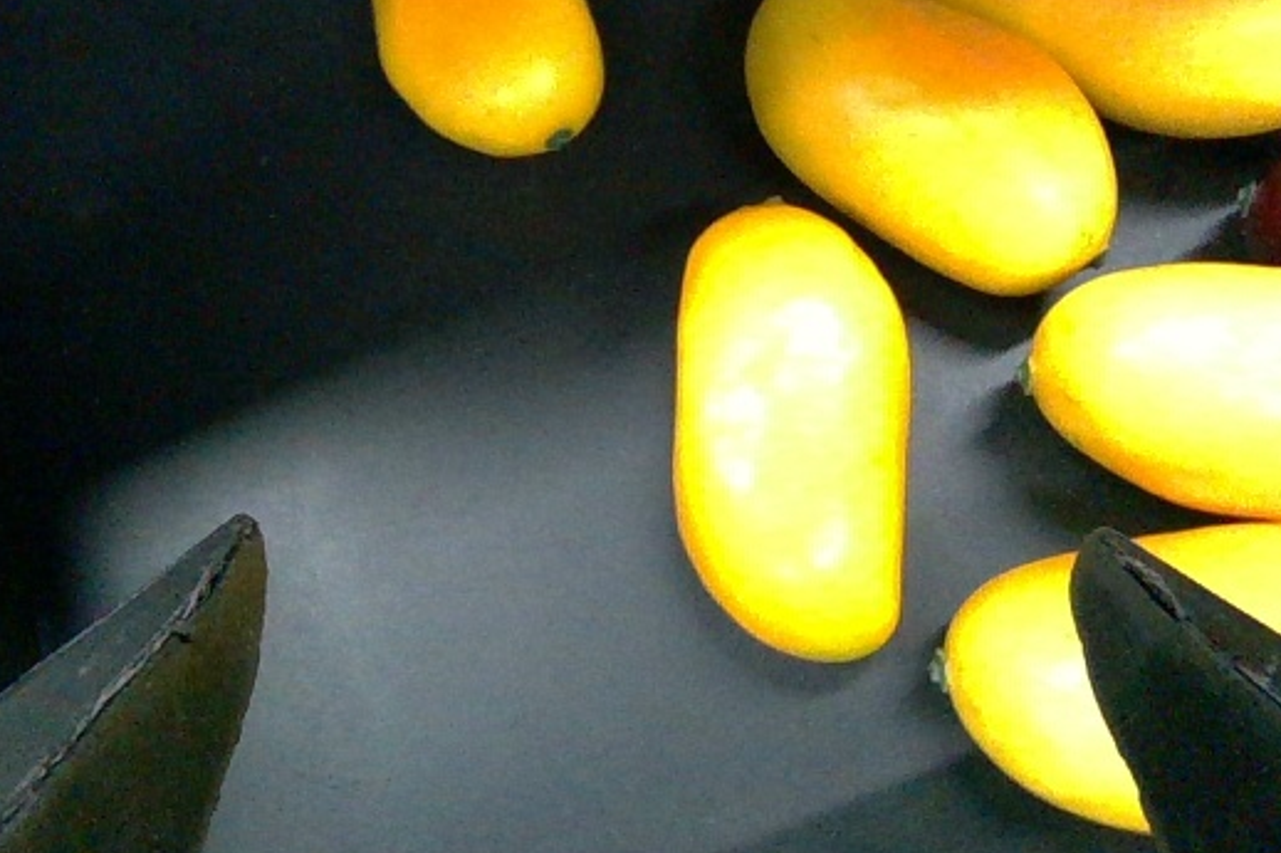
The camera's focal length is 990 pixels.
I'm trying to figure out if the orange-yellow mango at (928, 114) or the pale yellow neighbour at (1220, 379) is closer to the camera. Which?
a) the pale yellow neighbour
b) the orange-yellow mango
a
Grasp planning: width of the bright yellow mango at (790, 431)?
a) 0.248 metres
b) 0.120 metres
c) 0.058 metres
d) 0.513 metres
c
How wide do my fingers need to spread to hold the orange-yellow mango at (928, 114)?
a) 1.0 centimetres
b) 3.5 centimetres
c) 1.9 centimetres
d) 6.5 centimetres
d
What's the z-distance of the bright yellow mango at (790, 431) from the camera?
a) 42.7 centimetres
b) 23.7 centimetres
b
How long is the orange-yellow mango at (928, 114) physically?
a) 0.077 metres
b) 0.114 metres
b
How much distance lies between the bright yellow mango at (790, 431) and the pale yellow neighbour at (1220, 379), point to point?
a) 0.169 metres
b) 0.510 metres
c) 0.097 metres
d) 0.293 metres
c
